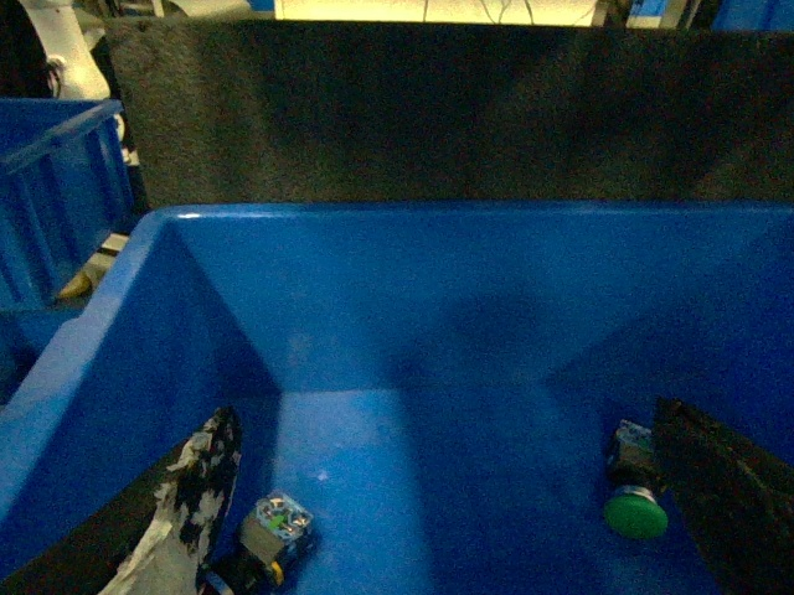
Gripper's leading side when heading for the green button near (x=637, y=506), camera view: right or left?
Options: left | right
=> right
When listing objects in order starting from the image's right edge, does the green button near (x=637, y=506) come after or before the gripper?
Options: before | after
=> before
